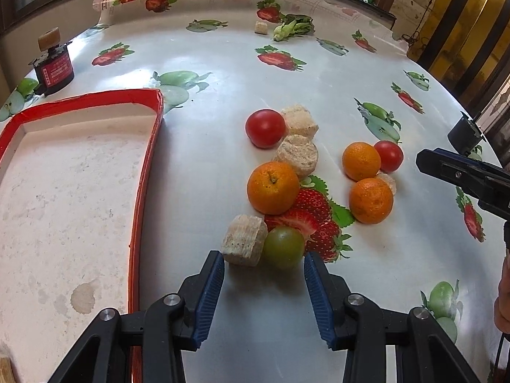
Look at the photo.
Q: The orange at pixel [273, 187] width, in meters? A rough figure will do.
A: 0.04 meters.
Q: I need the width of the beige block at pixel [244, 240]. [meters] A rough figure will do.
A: 0.02 meters.
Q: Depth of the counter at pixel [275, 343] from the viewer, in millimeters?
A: 117 millimeters.
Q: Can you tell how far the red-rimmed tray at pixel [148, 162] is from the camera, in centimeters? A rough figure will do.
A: 13 centimeters.
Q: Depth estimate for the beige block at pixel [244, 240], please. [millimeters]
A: 125 millimeters.
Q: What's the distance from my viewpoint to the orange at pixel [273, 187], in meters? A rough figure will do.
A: 0.14 meters.
